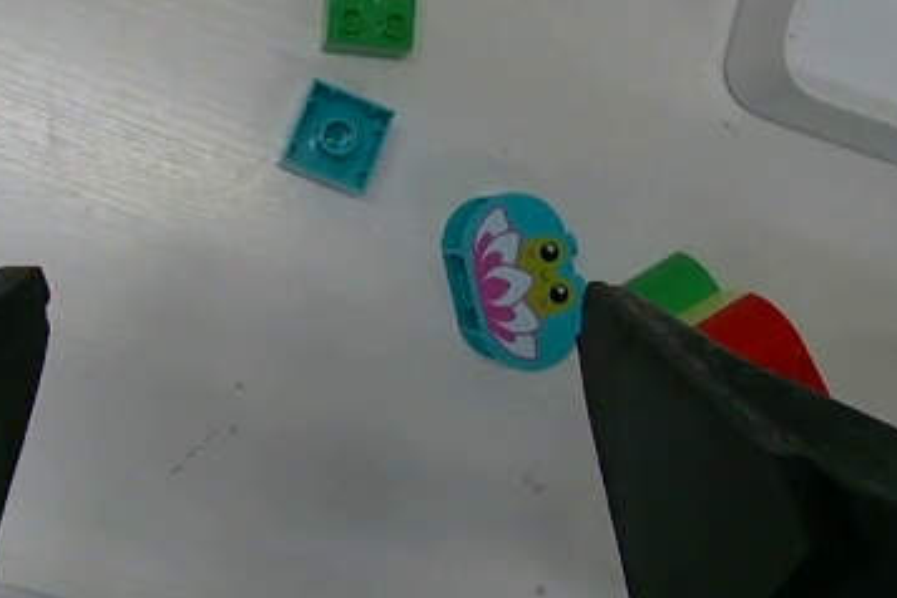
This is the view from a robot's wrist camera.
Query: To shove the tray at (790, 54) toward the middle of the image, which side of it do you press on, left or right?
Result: Right
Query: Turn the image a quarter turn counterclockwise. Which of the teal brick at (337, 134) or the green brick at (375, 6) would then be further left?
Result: The green brick
